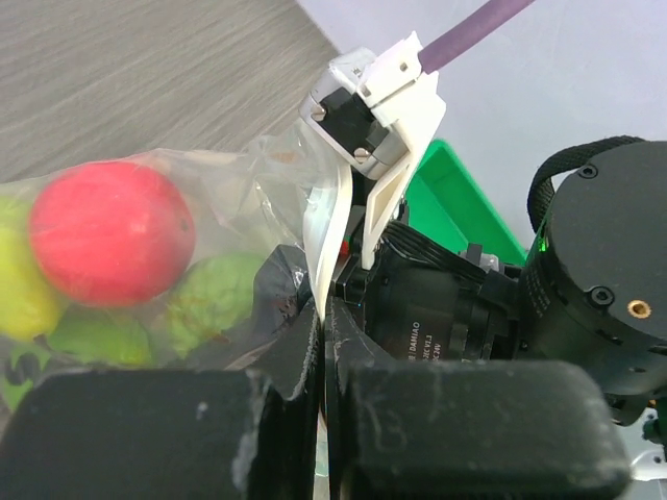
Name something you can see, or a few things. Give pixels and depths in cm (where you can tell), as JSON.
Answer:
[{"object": "zip-top bag", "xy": [245, 172]}, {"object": "fake food", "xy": [109, 229], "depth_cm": 22.4}]

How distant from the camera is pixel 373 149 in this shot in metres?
0.137

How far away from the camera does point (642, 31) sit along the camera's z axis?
430mm

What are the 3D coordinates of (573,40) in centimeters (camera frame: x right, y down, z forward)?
(27.5, -24.4, 46.4)

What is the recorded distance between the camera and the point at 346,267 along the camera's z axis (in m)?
0.153

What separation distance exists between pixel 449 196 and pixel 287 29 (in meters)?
0.306

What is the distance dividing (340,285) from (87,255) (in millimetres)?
155

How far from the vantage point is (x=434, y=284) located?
16.8 centimetres

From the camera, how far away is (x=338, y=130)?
5.38 inches

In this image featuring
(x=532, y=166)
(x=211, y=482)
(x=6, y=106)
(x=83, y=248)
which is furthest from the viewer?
(x=532, y=166)

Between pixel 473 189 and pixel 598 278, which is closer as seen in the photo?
pixel 598 278

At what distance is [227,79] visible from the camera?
446mm

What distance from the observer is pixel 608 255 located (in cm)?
9.9

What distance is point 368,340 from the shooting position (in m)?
0.100

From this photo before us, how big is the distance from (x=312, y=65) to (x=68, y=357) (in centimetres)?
43.7

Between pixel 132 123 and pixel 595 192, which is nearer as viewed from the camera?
pixel 595 192

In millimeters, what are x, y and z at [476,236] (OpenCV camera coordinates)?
(203, -22, 582)

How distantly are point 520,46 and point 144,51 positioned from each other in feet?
1.405
